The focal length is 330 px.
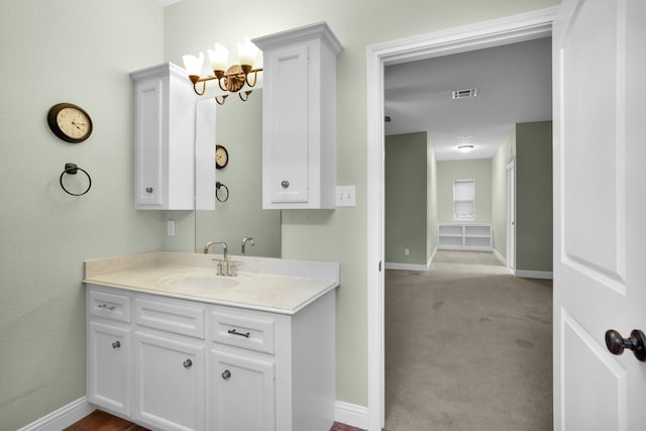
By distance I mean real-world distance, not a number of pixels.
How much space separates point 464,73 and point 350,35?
212 cm

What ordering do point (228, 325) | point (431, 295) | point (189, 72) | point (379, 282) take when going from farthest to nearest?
1. point (431, 295)
2. point (189, 72)
3. point (379, 282)
4. point (228, 325)

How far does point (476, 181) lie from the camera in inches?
363

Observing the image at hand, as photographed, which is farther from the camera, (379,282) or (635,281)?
(379,282)

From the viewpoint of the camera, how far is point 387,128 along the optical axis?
5.99 meters

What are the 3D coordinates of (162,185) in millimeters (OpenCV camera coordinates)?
(-1044, -196, 2137)

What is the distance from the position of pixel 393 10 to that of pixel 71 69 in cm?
184

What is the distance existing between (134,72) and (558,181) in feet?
8.17

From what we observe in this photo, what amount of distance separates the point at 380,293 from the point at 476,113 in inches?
164

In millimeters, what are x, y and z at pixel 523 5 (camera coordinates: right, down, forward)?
(927, -972, 1524)

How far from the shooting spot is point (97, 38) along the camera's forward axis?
2.02 meters

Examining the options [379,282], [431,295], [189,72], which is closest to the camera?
[379,282]

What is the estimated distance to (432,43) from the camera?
65.6 inches

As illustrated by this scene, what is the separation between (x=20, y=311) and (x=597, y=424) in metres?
2.44

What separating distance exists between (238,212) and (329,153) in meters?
0.78

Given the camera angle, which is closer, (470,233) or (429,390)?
(429,390)

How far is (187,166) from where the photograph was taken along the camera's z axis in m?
2.25

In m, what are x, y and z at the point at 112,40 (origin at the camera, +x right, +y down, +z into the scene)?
(-1.35, -1.12, 2.11)

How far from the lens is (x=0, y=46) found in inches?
63.1

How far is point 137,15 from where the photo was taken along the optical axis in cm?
228

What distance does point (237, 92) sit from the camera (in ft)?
7.09

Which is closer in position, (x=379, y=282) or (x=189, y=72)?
(x=379, y=282)

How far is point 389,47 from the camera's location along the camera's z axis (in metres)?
1.75
